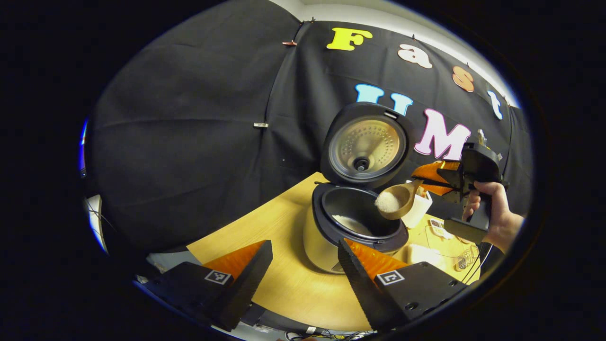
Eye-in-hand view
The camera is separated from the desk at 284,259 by 12.1 inches.
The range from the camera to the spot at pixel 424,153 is 25.2 inches.
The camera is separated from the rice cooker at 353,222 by 16.6 inches.
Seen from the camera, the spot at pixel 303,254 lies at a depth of 13.2 inches.
